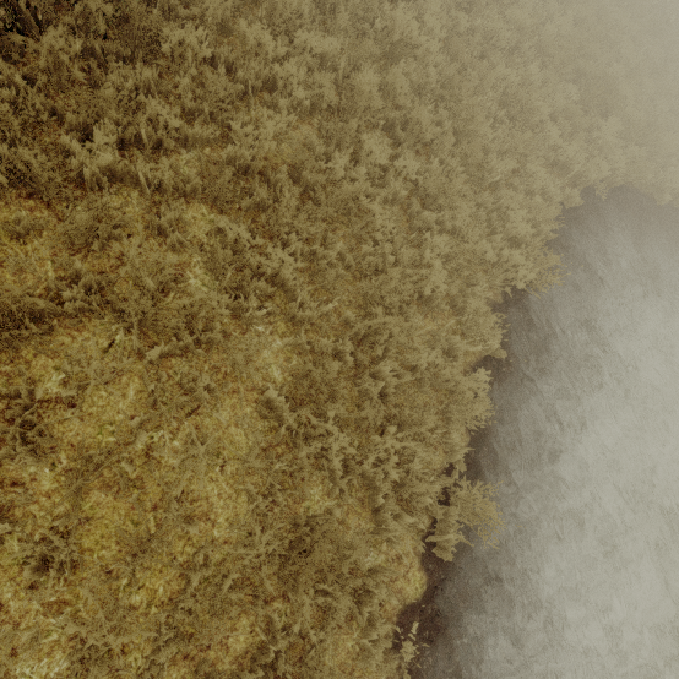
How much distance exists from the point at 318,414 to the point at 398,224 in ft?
9.35

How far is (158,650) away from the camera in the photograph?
10.0 feet

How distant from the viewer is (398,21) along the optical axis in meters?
6.35

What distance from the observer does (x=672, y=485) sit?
7.55 metres

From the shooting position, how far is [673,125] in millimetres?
11257

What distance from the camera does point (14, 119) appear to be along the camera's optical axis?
3297 millimetres

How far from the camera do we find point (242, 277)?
164 inches

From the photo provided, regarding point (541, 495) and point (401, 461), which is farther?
point (541, 495)

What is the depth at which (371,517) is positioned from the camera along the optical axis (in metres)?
4.33

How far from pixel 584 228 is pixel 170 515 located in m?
9.28

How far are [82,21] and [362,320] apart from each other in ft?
14.3

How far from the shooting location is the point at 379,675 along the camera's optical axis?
3899mm

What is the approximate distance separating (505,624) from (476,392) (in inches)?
112

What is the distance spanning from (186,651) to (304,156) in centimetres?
506

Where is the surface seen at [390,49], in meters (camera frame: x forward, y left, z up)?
(6.71, -0.86, 4.93)

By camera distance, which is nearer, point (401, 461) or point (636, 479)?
point (401, 461)

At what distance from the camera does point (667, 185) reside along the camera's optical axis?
410 inches

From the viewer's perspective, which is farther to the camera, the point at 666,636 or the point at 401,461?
the point at 666,636

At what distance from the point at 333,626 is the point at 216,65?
649 centimetres

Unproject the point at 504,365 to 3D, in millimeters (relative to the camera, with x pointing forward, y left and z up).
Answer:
(6085, -2524, -405)

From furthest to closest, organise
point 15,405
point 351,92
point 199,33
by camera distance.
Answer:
point 351,92
point 199,33
point 15,405

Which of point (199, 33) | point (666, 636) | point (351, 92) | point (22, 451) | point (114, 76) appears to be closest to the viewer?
point (22, 451)

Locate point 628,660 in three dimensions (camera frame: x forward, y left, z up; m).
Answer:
(5.75, -4.16, -4.63)
